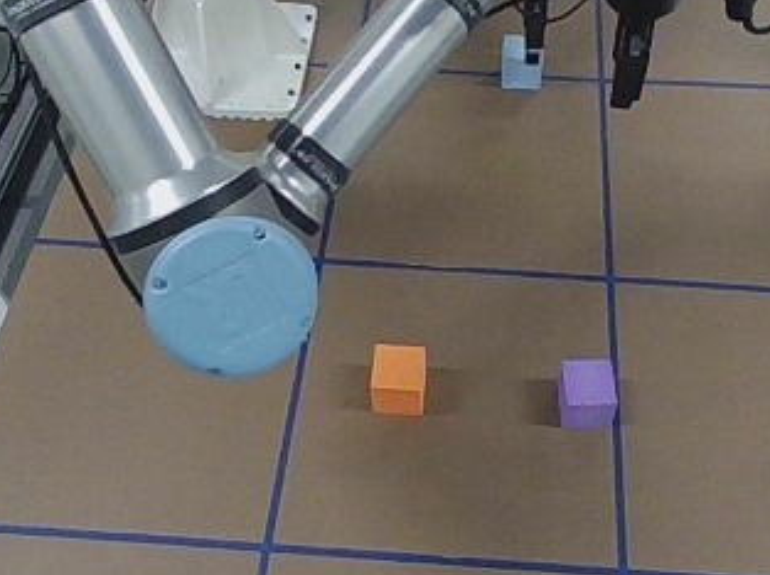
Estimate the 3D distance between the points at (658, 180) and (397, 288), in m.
0.426
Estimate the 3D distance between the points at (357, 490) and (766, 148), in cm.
80.2
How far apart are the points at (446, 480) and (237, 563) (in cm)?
25.2
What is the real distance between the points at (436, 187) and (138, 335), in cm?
46.2
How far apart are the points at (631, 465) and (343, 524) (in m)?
0.344
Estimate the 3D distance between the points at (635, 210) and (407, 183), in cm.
33.3
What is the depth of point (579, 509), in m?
1.044
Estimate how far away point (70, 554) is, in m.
1.012
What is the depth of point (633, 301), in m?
1.215
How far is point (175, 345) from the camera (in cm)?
61.3
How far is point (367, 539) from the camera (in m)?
1.022
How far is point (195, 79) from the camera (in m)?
1.429
